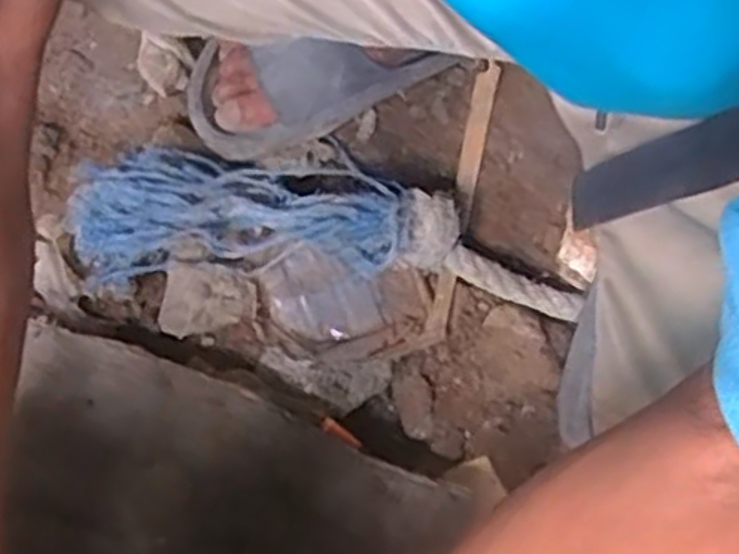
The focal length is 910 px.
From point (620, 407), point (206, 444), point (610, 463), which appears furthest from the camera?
point (206, 444)

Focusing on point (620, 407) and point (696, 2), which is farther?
point (620, 407)

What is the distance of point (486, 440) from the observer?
70.0 cm

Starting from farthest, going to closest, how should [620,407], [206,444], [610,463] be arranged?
[206,444] > [620,407] > [610,463]

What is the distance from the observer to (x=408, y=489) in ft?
2.137

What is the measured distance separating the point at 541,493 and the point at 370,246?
0.396m

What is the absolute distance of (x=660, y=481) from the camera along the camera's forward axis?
261 mm

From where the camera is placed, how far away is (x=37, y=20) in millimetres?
313

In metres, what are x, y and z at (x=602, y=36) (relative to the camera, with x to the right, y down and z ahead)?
(0.085, -0.088, 0.339)

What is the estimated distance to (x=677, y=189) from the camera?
437 millimetres

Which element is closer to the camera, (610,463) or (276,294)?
(610,463)

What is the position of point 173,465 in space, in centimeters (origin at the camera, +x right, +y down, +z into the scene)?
(-14.0, 13.4, 64.4)

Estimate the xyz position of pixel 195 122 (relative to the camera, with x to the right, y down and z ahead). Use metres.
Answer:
(-0.137, -0.122, 0.714)

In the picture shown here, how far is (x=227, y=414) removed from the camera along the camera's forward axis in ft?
2.172

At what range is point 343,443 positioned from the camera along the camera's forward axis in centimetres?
66.5

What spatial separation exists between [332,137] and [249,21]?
0.334 metres

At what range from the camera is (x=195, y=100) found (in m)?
0.720

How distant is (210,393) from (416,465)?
164 millimetres

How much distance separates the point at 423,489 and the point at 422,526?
0.085ft

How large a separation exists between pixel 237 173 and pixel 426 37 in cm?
24.1

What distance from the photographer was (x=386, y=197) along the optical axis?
0.678m

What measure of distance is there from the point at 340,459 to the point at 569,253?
0.796 ft
